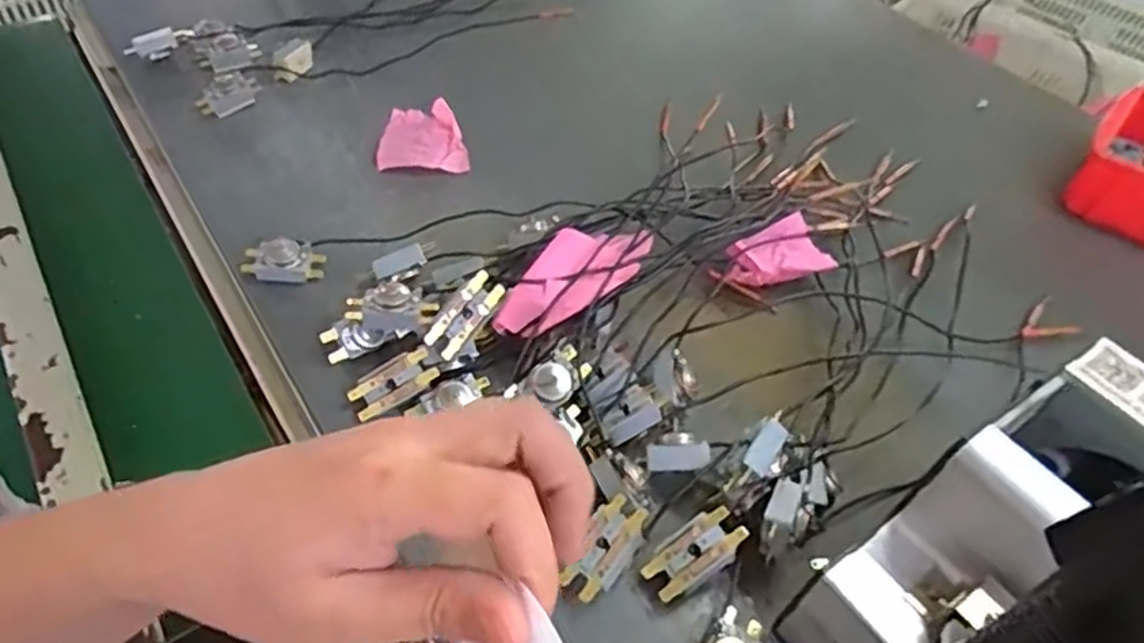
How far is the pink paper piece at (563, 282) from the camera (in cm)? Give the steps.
Opposite edges: (493, 328), (647, 231)
Physical span ≈ 12.7 cm
Span in the image = sqrt((647 - 493)^2 + (328 - 231)^2) = 182 px
Focal length ≈ 760 px
Depth = focal length * physical span / span in the image = 760 * 12.7 / 182 = 53.0 cm
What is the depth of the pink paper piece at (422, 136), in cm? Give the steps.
Opposite edges: (374, 156), (469, 157)
Physical span ≈ 8.6 cm
Span in the image = sqrt((469 - 374)^2 + (157 - 156)^2) = 95 px
Depth = focal length * physical span / span in the image = 760 * 8.6 / 95 = 68.8 cm
